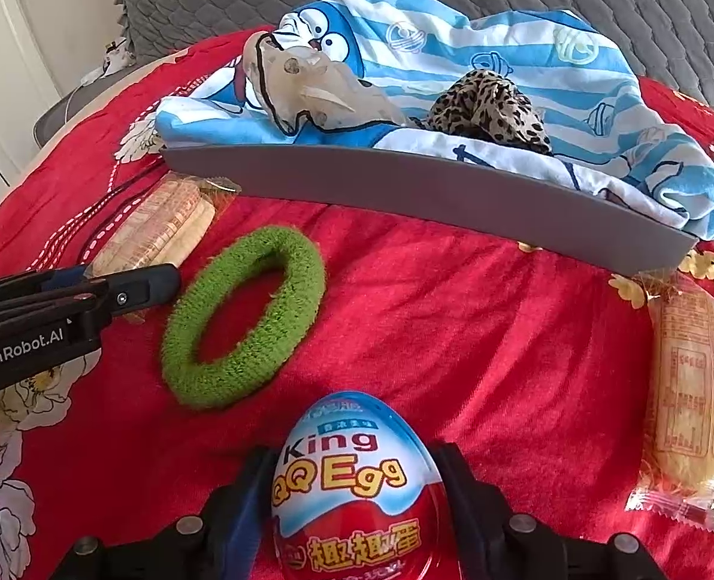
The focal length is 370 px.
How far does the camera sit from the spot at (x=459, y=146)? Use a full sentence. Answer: The range from the camera to the spot at (x=459, y=146) is 0.144 metres.
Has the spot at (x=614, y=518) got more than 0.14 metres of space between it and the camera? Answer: nope
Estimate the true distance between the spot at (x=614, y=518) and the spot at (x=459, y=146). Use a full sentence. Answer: A straight line from the spot at (x=614, y=518) to the spot at (x=459, y=146) would be 0.152 metres long.
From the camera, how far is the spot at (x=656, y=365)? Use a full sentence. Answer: Measured from the camera, the spot at (x=656, y=365) is 0.100 metres away.
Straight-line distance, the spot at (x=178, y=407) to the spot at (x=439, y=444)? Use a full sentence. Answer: distance from the spot at (x=178, y=407) to the spot at (x=439, y=444) is roughly 0.099 metres
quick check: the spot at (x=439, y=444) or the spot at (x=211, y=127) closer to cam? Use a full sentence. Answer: Of the two, the spot at (x=439, y=444) and the spot at (x=211, y=127), the one nearest the camera is the spot at (x=439, y=444).
